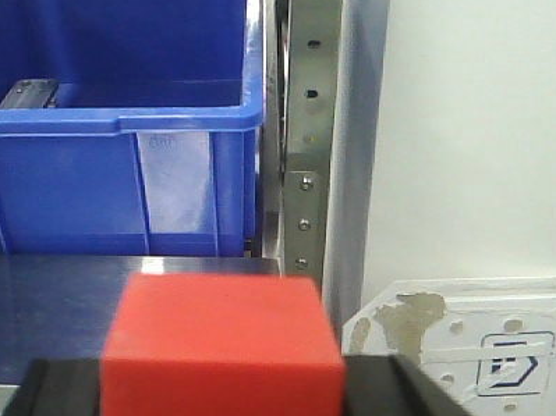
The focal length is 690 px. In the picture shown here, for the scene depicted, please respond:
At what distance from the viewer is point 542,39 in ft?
2.398

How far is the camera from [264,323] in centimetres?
9.8

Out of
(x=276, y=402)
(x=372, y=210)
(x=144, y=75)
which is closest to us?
(x=276, y=402)

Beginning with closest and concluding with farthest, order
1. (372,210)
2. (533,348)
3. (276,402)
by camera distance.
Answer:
(276,402)
(372,210)
(533,348)

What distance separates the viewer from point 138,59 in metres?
0.965

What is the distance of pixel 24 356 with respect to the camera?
0.481 meters

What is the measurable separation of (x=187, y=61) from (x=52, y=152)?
0.447m

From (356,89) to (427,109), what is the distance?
0.314 feet

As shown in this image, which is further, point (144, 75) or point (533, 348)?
point (144, 75)

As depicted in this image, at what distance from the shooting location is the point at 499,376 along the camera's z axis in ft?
2.991

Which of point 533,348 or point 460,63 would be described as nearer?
point 460,63

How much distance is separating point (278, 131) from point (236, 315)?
68.0 cm

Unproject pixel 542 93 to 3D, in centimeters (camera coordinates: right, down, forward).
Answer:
(27.7, -12.0, 75.8)

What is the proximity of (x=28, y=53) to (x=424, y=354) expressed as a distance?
65.3 cm

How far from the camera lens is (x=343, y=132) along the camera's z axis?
867 millimetres

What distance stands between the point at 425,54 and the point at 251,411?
27.10 inches

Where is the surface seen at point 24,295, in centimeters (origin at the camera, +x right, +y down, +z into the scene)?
(-20.9, 7.3, 55.2)

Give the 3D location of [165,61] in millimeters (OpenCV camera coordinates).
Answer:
(-160, -209, 970)

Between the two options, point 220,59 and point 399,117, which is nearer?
point 399,117

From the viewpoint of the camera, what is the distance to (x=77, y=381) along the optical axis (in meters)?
0.106

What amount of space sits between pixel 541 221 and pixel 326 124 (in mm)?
310

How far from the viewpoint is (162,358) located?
8.7 cm

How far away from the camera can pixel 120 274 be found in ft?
1.913
